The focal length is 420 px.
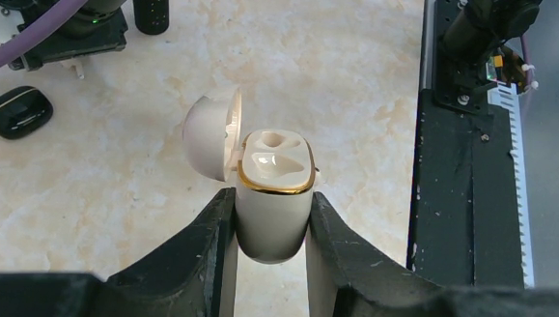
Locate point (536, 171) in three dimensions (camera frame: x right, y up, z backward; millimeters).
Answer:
(300, -15, -492)

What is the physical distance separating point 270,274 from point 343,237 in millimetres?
291

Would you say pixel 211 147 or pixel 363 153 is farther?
pixel 363 153

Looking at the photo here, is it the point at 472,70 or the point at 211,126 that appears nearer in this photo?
the point at 211,126

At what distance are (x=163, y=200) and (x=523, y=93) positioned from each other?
18.21 inches

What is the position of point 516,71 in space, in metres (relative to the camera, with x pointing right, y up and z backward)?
(0.312, 0.116, -0.552)

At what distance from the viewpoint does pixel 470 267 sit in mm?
417

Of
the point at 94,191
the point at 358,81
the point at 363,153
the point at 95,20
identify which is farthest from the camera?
the point at 358,81

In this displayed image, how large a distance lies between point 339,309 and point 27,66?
34.0 centimetres

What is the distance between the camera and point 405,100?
50.6cm

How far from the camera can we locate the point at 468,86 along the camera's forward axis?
1.699ft

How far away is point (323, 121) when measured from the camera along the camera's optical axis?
0.467m

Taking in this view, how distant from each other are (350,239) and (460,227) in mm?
381

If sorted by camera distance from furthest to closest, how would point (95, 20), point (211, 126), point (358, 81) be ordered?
point (358, 81), point (95, 20), point (211, 126)

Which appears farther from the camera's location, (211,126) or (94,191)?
(94,191)

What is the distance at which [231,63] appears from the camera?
1.564 feet

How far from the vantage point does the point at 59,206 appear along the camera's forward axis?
0.365 m

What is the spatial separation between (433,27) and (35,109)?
49.5 cm

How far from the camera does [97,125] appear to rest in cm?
40.7

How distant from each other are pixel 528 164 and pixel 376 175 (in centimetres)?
19.6

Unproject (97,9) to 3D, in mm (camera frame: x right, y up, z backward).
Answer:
(-129, 105, -288)

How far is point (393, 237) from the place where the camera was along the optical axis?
1.377 feet

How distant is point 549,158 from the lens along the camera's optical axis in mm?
506
